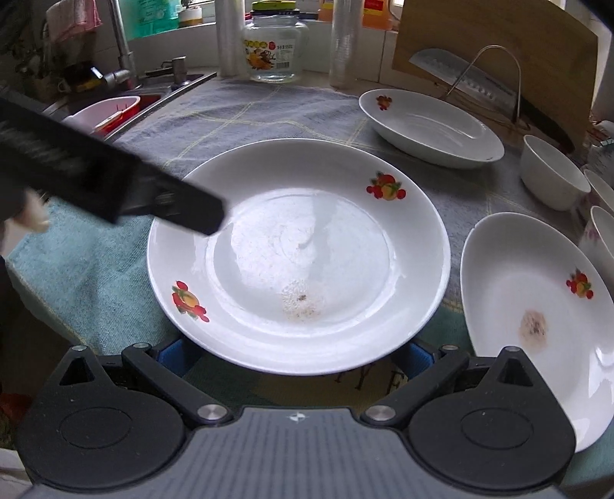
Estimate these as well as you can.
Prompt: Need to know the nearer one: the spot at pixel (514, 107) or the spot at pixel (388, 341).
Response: The spot at pixel (388, 341)

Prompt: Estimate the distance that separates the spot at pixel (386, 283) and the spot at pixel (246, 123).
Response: 245 millimetres

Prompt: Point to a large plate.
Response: (299, 245)

